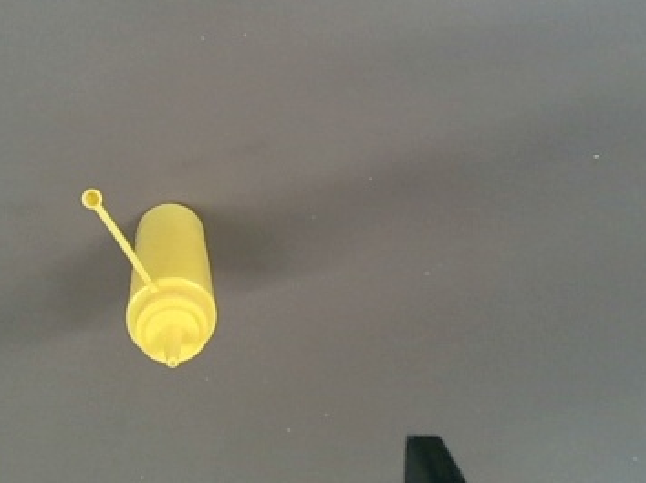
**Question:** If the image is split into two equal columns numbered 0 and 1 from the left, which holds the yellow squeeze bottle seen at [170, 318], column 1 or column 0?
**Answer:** column 0

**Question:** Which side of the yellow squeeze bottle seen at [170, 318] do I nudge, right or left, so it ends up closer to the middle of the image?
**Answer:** left

